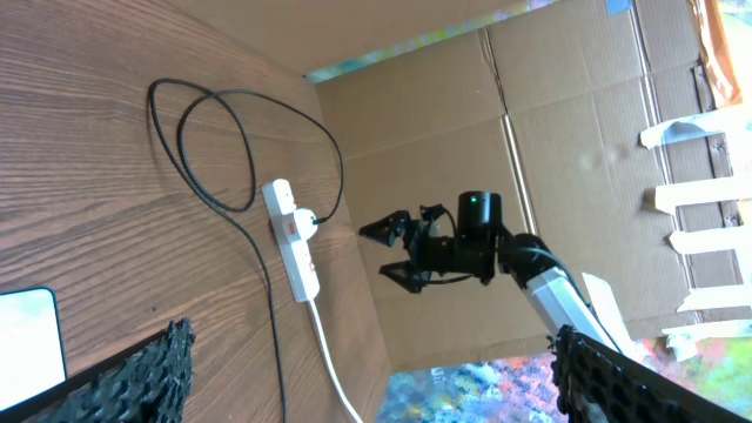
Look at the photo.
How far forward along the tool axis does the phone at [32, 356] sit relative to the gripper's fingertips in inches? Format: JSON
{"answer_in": 4.7}
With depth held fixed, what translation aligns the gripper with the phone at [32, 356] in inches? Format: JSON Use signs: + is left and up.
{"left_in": 9.3, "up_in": -5.2}
